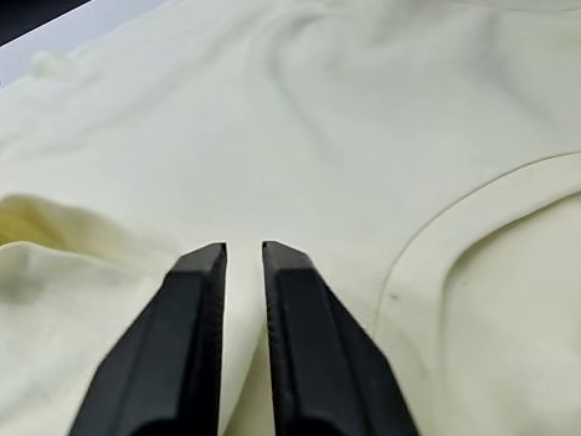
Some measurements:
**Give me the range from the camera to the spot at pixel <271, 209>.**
approximately 176mm

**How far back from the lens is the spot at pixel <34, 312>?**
approximately 142mm

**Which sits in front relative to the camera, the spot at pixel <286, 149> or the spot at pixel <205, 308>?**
the spot at pixel <205, 308>

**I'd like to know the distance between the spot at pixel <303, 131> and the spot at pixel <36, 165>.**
approximately 169mm

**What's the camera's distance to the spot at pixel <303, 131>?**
approximately 214mm

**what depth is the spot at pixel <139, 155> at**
approximately 228mm

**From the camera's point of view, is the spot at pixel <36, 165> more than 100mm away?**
yes

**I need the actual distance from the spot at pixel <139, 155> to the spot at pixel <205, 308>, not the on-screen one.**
approximately 187mm

